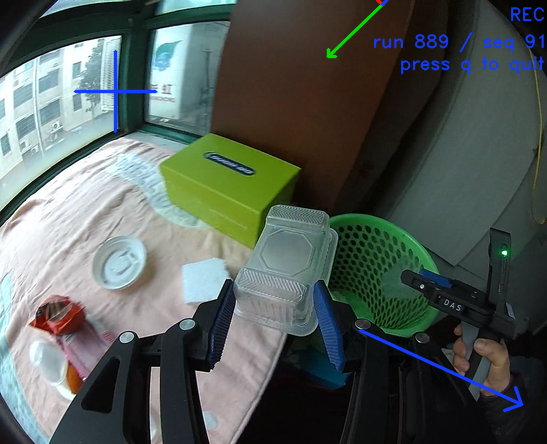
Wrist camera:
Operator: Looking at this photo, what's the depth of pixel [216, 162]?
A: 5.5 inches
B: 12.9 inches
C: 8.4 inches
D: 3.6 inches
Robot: B: 12.9 inches
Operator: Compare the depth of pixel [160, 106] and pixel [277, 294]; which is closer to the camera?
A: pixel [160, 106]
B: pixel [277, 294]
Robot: B: pixel [277, 294]
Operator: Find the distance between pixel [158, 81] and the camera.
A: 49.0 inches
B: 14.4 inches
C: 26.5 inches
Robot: C: 26.5 inches
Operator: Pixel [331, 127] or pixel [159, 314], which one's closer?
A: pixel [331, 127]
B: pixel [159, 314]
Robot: B: pixel [159, 314]
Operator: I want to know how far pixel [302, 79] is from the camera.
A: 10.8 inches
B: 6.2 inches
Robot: A: 10.8 inches
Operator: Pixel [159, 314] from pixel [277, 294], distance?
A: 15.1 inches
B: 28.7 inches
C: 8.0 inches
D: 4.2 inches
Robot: C: 8.0 inches
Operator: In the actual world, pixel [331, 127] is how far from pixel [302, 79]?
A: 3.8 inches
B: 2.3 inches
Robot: A: 3.8 inches
